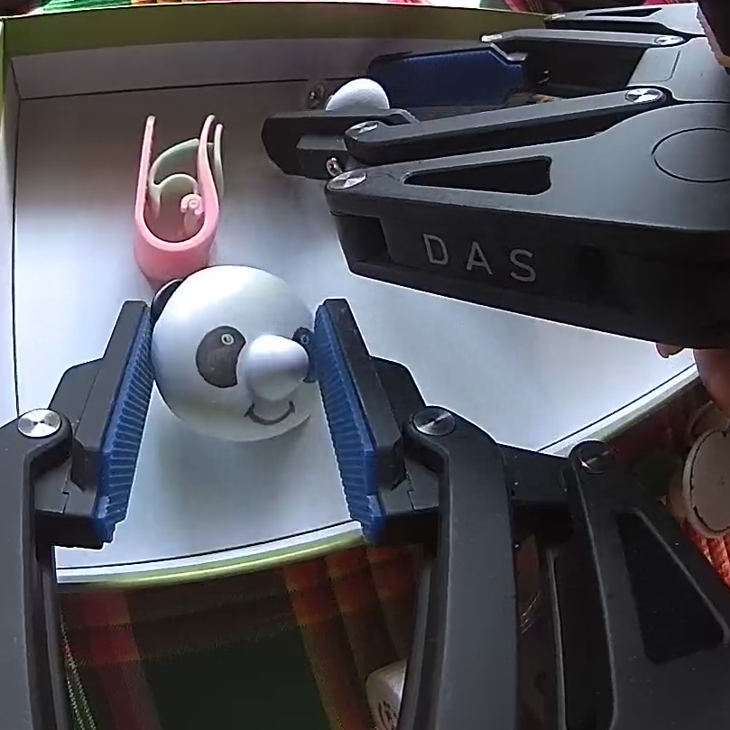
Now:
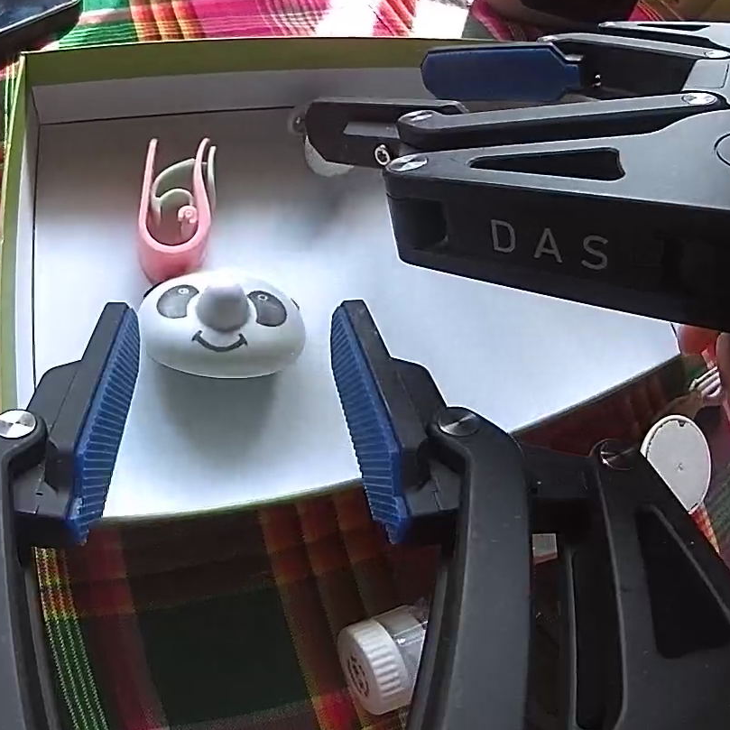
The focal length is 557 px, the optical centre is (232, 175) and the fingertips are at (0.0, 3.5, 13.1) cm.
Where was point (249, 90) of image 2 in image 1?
[253, 61]
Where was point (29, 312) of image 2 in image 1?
[8, 318]
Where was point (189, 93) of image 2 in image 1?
[188, 63]
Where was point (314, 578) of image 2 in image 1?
[341, 619]
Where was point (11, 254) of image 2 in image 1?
out of view
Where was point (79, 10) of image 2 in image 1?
out of view
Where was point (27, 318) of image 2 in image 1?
[6, 325]
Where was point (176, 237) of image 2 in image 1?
[178, 232]
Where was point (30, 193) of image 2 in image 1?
[9, 179]
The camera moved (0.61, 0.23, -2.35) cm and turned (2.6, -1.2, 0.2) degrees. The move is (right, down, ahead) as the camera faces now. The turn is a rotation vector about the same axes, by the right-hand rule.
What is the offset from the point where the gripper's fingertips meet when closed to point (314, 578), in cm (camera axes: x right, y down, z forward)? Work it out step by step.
In image 1: (341, 619)
Lens distortion: too large to triangulate
Depth by eye ≈ 11.6 cm
Right of the camera ≈ 2.1 cm
Down from the camera ≈ 10.5 cm
From the fingertips = (right, down, depth) - fingertips = (2.1, 10.5, 11.6) - (0.0, 3.5, 13.1) = (2.1, 7.0, -1.5) cm
Would closing now pinch that exact spot? no
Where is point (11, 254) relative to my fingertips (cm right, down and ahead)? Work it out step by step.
In image 1: out of view, so can't triangulate
Depth by eye ≈ 13.8 cm
Right of the camera ≈ -5.9 cm
Down from the camera ≈ 2.1 cm
From the fingertips = (right, down, depth) - fingertips = (-5.9, 2.1, 13.8) - (0.0, 3.5, 13.1) = (-5.9, -1.4, 0.7) cm
Would closing now pinch that exact spot? no
